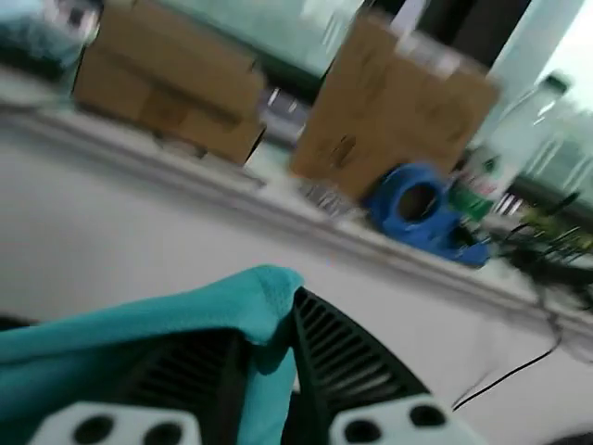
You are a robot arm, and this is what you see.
Prompt: I wonder if the surface at (563, 373) is further away from the camera than the surface at (134, 128). Return a boolean.
Response: True

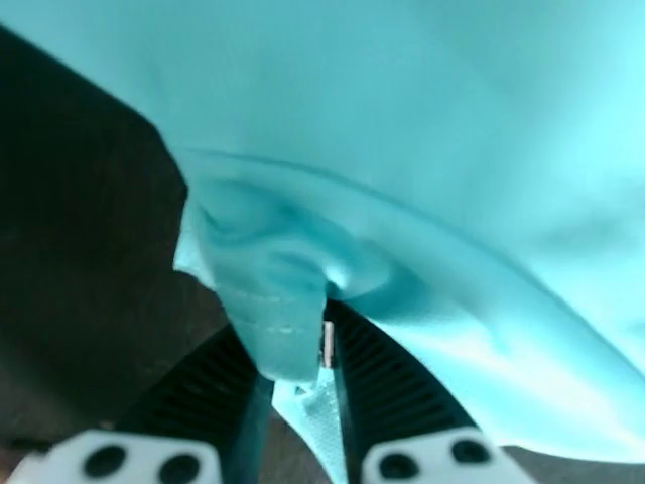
Prompt: I wonder if the surface at (109, 275) is further away from the camera than the surface at (493, 30). Return a boolean.
Response: True

